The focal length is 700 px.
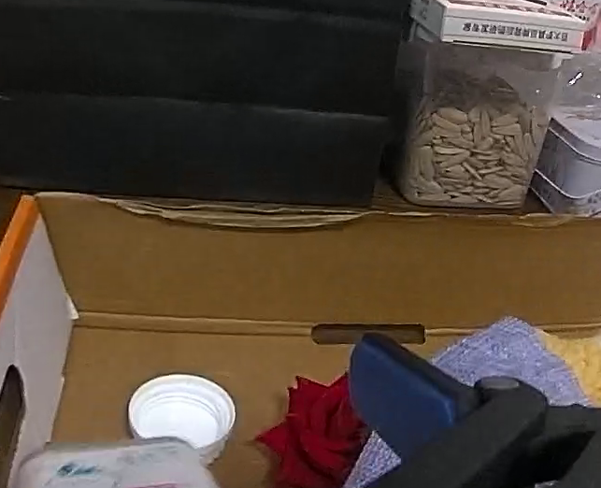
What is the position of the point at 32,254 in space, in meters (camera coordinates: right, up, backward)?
(-0.107, -0.005, -0.264)

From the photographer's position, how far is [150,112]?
16.44 inches

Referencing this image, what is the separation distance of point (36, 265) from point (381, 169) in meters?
0.296

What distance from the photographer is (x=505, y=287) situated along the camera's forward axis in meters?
0.342

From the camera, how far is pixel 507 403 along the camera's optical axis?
0.319 ft

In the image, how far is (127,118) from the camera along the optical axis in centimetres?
41.8

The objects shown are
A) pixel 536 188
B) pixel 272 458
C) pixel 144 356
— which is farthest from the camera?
pixel 536 188

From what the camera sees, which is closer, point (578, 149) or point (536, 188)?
point (578, 149)

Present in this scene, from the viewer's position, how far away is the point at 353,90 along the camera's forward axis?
0.425 meters

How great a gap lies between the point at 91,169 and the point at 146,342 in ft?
0.534

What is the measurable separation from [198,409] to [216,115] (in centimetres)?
21.5

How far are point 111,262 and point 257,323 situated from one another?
0.076 meters

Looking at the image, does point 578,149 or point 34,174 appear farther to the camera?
point 578,149

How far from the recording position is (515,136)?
454 millimetres

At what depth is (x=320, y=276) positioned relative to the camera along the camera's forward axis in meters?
0.323

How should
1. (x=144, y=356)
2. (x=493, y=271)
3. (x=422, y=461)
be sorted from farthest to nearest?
(x=493, y=271)
(x=144, y=356)
(x=422, y=461)

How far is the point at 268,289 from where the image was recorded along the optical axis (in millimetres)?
323

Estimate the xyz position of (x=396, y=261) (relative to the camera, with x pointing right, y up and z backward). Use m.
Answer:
(0.045, -0.008, -0.324)

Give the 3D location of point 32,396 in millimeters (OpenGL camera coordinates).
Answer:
(-98, -59, -243)

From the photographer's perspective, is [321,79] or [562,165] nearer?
[321,79]

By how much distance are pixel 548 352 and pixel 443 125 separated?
22.8 cm

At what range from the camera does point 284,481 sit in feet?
0.804

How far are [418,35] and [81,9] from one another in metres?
0.203
